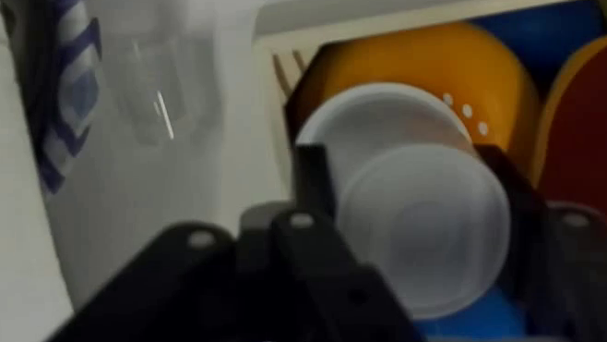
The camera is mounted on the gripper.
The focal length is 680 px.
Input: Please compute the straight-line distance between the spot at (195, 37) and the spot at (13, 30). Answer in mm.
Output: Approximately 61 mm.
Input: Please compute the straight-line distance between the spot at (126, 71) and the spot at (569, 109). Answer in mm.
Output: Approximately 139 mm.
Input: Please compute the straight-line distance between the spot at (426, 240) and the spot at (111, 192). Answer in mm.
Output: Approximately 140 mm.
